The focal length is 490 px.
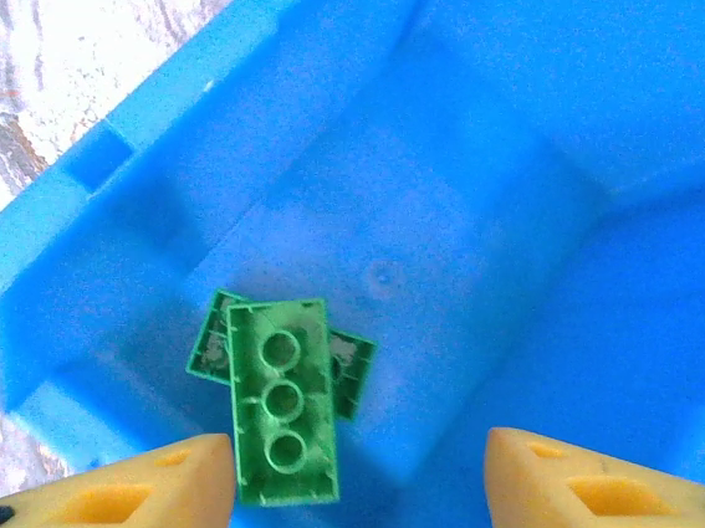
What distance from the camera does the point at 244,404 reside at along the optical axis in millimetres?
154

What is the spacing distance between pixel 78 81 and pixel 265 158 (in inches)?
3.87

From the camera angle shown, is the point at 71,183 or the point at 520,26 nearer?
the point at 71,183

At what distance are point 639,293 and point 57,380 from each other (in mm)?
195

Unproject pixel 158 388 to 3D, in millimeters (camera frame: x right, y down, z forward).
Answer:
(-76, 49, 189)

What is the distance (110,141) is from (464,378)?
171 millimetres

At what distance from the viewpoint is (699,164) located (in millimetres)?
193

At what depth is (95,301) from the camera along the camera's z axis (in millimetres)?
130

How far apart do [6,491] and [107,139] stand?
0.521 feet

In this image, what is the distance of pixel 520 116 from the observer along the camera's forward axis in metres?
0.235

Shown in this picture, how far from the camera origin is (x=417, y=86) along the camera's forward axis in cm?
22.7

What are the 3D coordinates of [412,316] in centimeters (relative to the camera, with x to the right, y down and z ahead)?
(2.6, 2.3, 21.3)

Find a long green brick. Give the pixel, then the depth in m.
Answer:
(281, 400), 0.156 m

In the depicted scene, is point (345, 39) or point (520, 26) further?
point (520, 26)

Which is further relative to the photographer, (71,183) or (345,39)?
(345,39)

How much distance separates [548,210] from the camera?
0.233m

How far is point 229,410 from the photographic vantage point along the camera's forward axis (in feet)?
0.633

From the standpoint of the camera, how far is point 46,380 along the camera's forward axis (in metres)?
0.135
